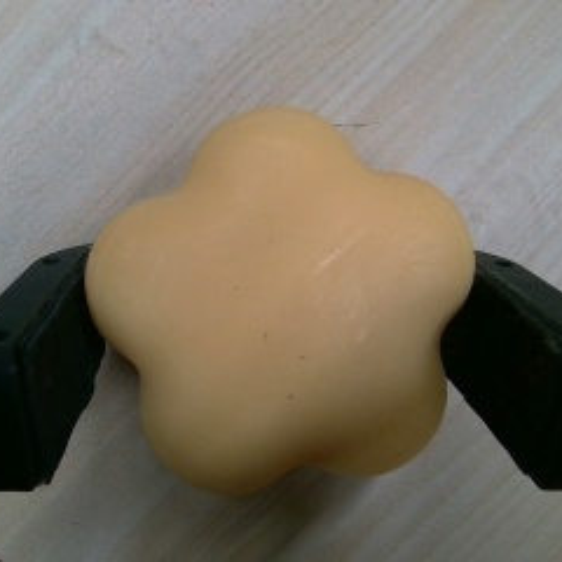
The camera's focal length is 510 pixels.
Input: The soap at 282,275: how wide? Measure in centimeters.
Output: 5.2 cm
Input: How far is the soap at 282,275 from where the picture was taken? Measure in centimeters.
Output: 6.9 cm
